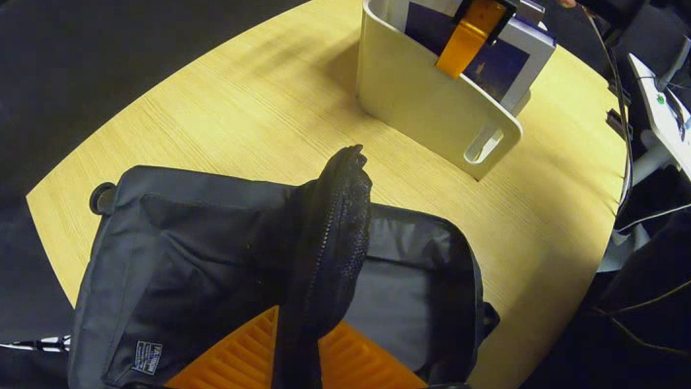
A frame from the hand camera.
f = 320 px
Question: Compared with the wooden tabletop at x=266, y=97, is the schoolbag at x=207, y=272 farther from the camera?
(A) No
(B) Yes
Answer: A

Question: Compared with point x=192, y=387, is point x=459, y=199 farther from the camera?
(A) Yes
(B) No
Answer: A

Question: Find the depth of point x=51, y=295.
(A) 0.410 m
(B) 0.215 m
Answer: A

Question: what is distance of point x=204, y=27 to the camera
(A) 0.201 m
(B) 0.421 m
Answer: B

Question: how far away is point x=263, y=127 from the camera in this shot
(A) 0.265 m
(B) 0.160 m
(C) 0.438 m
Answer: C

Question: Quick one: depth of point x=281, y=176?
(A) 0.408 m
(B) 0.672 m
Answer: A

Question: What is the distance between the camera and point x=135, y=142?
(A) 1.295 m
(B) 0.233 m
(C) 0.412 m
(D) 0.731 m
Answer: C

